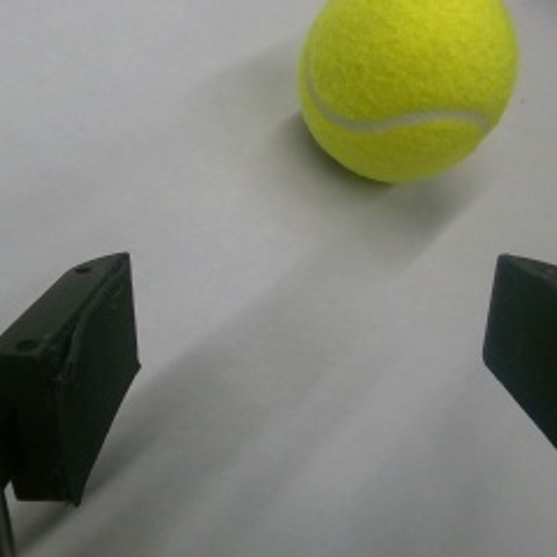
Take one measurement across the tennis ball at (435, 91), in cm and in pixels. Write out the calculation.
Physical size ≈ 6.0 cm
Edge pixels: (300, 91), (509, 91)
Size in the image = 509 - 300 = 209 px
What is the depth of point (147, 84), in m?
0.184
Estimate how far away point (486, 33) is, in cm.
13.3
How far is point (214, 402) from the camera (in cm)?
13.4
